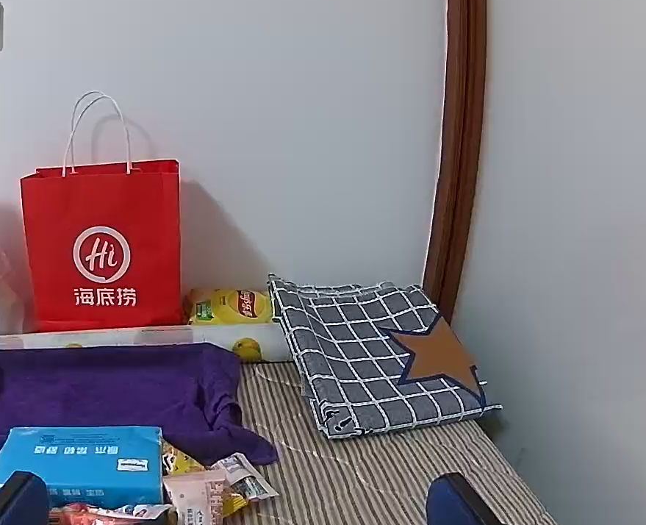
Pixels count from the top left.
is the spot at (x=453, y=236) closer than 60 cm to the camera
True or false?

False

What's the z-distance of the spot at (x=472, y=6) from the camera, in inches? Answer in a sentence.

Seen from the camera, the spot at (x=472, y=6) lies at a depth of 26.6 in.

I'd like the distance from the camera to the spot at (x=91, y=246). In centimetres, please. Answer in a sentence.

The spot at (x=91, y=246) has a depth from the camera of 57.2 cm.

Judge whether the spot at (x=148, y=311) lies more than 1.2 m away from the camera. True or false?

False

